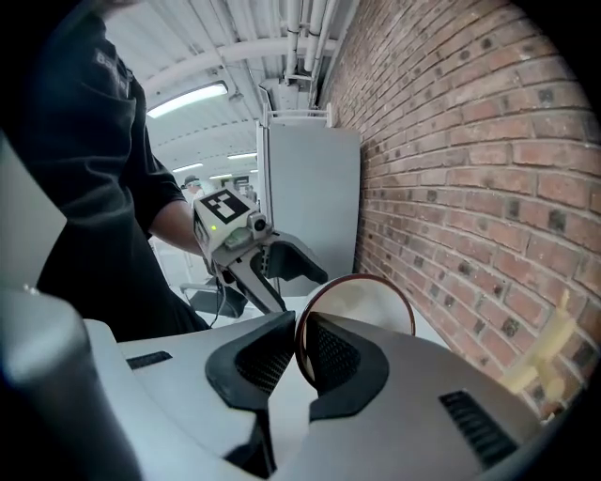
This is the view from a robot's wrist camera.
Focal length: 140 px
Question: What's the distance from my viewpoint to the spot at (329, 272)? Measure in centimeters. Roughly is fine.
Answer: 89

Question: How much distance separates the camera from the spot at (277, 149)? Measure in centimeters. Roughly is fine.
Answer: 65

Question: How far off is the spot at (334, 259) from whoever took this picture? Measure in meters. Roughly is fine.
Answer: 0.87

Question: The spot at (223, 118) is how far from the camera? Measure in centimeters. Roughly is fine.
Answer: 225

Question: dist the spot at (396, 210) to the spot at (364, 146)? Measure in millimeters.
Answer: 484

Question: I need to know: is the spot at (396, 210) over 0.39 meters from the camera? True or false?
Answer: true

